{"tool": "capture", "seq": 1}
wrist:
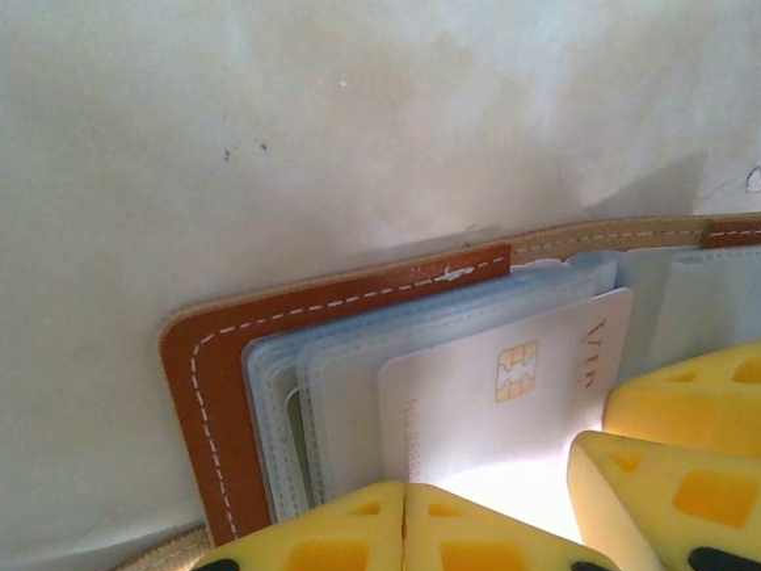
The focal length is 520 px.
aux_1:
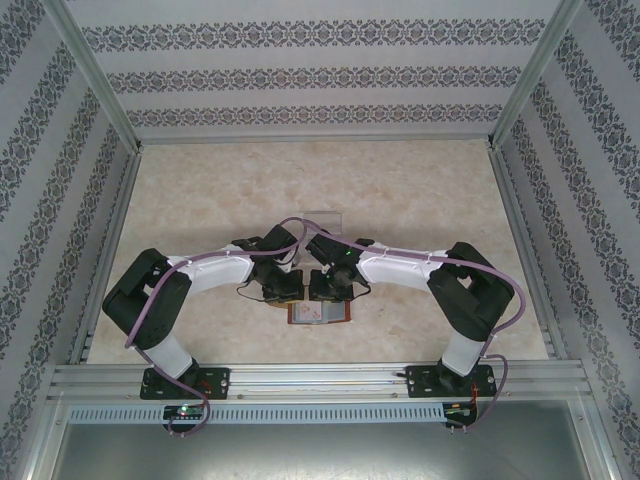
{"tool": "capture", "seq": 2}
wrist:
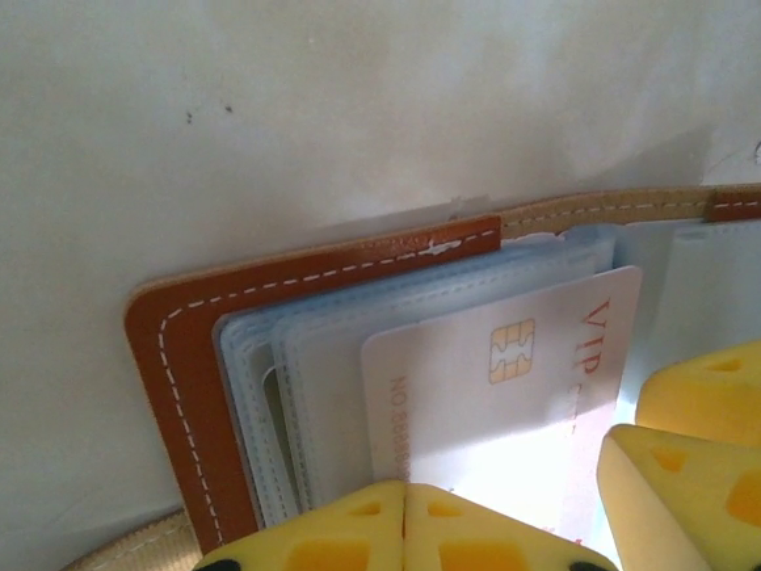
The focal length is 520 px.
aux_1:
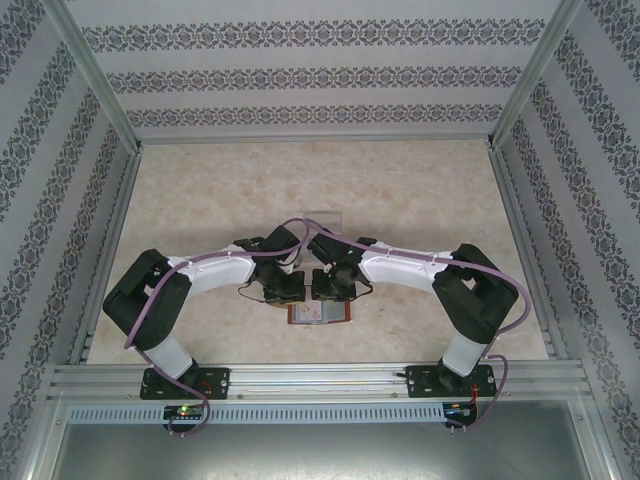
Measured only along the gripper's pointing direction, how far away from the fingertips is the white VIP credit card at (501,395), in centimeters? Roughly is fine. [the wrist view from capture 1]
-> 1 cm
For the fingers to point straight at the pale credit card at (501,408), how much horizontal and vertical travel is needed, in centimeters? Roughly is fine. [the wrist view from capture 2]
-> 2 cm to the right, then 2 cm up
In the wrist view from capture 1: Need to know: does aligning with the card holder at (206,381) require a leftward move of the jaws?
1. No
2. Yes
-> 2
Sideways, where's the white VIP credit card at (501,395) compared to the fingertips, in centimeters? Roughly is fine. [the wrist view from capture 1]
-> 2 cm to the right
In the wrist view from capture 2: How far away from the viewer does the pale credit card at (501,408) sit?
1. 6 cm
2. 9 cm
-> 2
